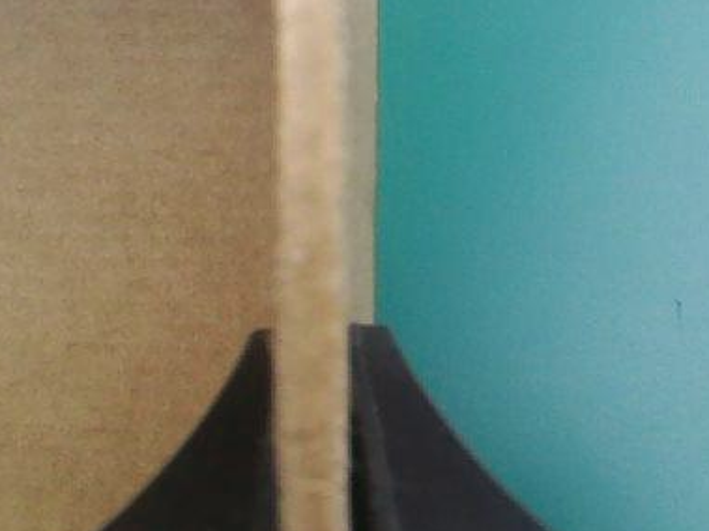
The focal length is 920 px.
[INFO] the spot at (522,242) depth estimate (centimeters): 45.6
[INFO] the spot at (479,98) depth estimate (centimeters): 49.0
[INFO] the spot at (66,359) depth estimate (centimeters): 17.2
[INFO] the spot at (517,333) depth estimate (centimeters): 44.1
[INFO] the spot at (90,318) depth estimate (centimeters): 17.0
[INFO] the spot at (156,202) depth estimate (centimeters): 16.6
